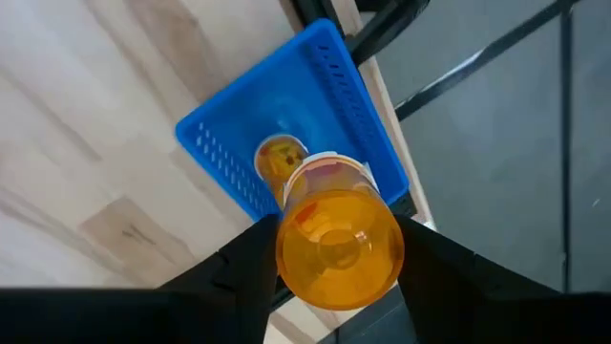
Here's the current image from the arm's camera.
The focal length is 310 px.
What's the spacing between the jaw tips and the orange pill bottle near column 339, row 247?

19 mm

